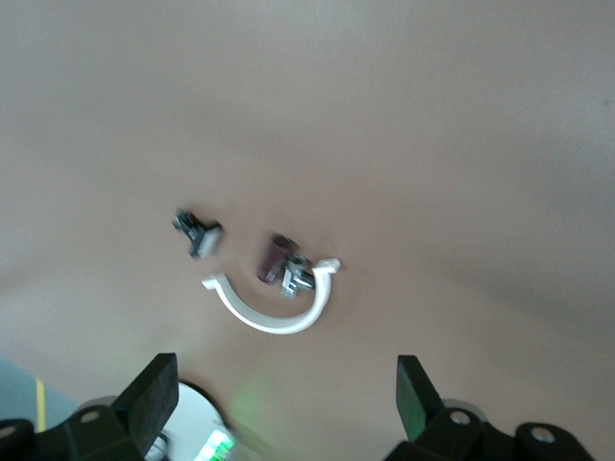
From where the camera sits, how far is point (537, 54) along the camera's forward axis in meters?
0.326

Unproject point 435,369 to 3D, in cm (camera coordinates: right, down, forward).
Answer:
(16.4, 17.6, 48.5)

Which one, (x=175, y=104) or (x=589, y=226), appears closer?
(x=589, y=226)

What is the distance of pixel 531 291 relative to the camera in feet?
1.337

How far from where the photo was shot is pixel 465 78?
0.350 meters

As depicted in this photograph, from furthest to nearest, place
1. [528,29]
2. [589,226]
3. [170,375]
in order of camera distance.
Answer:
[589,226] → [528,29] → [170,375]

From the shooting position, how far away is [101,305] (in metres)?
0.644

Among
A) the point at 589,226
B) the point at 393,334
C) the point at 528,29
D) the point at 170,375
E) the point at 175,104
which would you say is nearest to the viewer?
the point at 170,375

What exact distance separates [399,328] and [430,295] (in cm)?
6.5

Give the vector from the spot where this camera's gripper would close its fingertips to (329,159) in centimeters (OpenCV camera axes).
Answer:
(3.1, -14.7, 25.7)

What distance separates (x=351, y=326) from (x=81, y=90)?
0.476 meters

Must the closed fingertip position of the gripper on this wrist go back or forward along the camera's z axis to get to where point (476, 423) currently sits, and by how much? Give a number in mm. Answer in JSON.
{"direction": "back", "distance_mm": 62}

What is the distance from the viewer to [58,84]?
49.6 cm

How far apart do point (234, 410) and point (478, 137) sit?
57.0 centimetres

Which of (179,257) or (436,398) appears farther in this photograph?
(179,257)

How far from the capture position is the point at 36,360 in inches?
30.65

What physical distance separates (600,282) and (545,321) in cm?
6.8

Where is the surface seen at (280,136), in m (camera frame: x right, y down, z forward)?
(-0.035, -0.113, 0.429)

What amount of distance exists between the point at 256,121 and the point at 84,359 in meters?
0.611

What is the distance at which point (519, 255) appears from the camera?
397 mm

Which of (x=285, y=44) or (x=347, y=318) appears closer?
(x=285, y=44)

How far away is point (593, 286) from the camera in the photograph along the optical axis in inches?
15.20

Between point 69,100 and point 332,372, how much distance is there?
0.526m

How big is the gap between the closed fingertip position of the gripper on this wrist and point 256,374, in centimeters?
46.2

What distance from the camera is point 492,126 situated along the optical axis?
35.8cm

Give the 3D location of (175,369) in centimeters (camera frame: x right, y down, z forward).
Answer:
(-5.5, 5.5, 15.0)

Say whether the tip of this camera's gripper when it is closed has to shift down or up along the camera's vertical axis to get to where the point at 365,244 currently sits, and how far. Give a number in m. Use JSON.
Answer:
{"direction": "up", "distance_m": 0.051}
